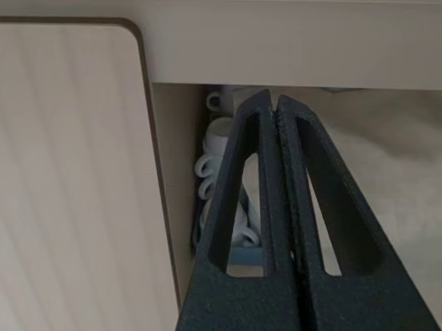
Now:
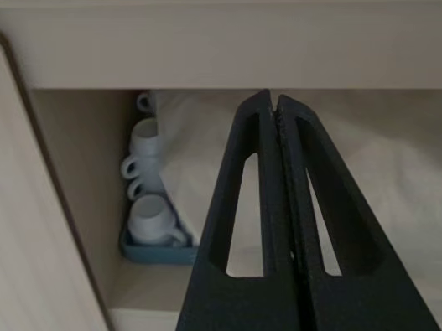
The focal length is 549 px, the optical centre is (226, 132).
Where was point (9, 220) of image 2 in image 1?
[104, 215]
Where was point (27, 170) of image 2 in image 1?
[135, 164]
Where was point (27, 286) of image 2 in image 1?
[107, 283]
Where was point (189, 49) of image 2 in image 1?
[327, 46]
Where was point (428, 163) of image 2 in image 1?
out of view
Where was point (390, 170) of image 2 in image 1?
out of view
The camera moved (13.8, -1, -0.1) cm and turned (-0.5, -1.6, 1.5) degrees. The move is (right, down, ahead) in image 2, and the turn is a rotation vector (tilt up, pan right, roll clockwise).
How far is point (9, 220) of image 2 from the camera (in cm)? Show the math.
In image 1: (104, 215)
Lens distortion: small
With the camera's turn undone = (104, 215) rotated by (0.5, 1.6, -1.5) degrees = (122, 213)
Shift in x = 122 - 9 = 113 px
Pixels from centre = 122 - 226 = -104 px
Depth = (focal length × move right - pixels from centre × move ahead) / shift = (549 × 13.8 - (-104) × (-0.1)) / 113 = (7576.2 - 10.4) / 113 = 7565.8 / 113 = 67.0 cm
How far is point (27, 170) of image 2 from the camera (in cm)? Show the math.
In image 1: (135, 164)
Lens distortion: small
With the camera's turn undone = (135, 164) rotated by (0.5, 1.6, -1.5) degrees = (152, 161)
Shift in x = 152 - 27 = 125 px
Pixels from centre = 152 - 226 = -74 px
Depth = (focal length × move right - pixels from centre × move ahead) / shift = (549 × 13.8 - (-74) × (-0.1)) / 125 = (7576.2 - 7.4) / 125 = 7568.8 / 125 = 60.6 cm
